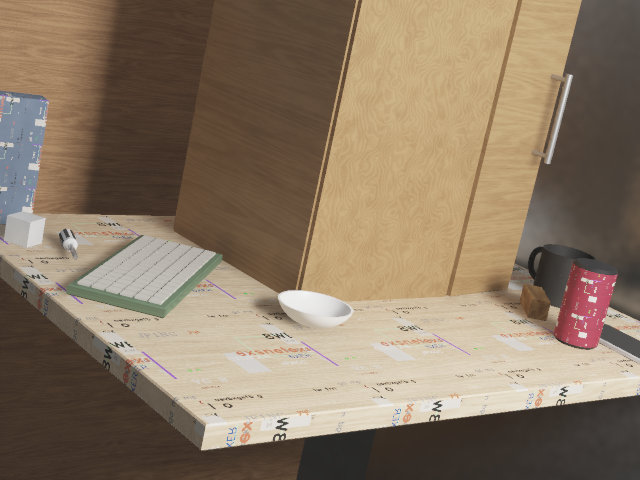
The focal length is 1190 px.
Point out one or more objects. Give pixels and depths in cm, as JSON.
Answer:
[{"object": "screwdriver", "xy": [69, 241], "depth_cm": 166.5}, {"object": "can", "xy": [585, 303], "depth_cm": 170.7}]

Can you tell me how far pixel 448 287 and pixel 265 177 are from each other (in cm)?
35.3

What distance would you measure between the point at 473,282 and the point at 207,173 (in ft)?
1.490

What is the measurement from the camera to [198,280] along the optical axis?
163.9cm

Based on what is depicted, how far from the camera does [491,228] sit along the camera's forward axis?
1.870 metres

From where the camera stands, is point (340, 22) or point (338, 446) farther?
point (338, 446)

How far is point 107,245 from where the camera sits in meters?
1.742

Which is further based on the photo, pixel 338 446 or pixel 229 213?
pixel 338 446

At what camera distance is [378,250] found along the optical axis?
5.658 feet

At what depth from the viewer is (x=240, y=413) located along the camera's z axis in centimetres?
125.1

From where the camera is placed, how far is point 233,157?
5.806 feet

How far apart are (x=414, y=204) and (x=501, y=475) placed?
0.703 m

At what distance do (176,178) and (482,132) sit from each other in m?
0.682

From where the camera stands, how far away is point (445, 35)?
5.478 feet

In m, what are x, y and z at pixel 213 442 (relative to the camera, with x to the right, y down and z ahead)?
(-0.109, 0.208, 1.218)

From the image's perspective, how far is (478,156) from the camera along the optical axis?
1794 millimetres

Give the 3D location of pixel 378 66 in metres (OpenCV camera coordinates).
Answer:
(0.079, -0.236, 1.610)
